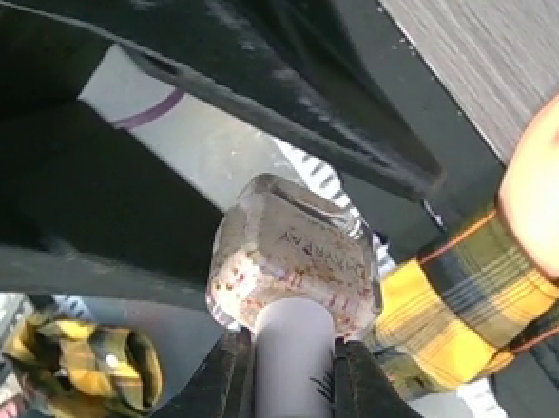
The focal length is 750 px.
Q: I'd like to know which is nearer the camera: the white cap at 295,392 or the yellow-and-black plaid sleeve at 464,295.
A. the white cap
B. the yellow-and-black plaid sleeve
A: A. the white cap
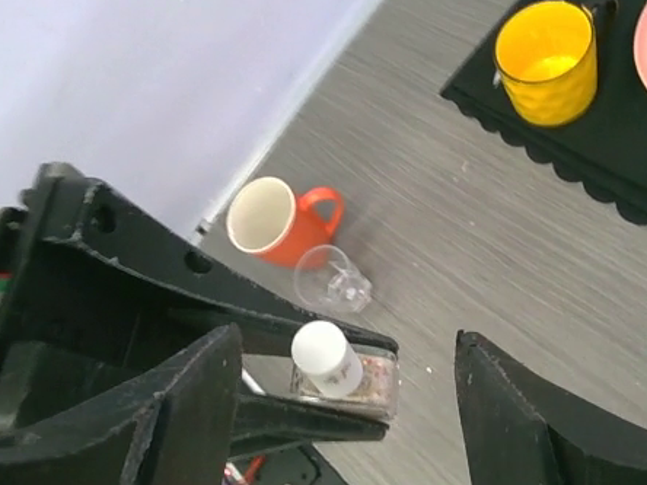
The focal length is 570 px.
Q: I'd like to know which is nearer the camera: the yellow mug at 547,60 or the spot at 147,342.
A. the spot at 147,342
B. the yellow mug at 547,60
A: A. the spot at 147,342
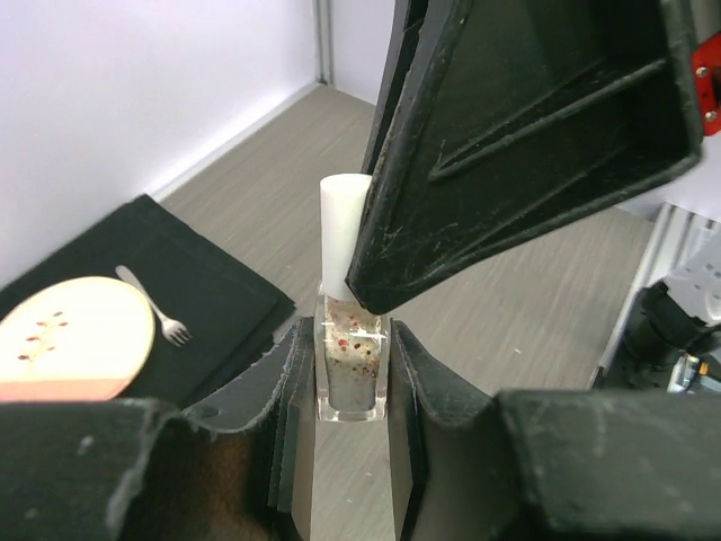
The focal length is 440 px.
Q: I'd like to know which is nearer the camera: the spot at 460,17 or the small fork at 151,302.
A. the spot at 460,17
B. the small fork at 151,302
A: A. the spot at 460,17
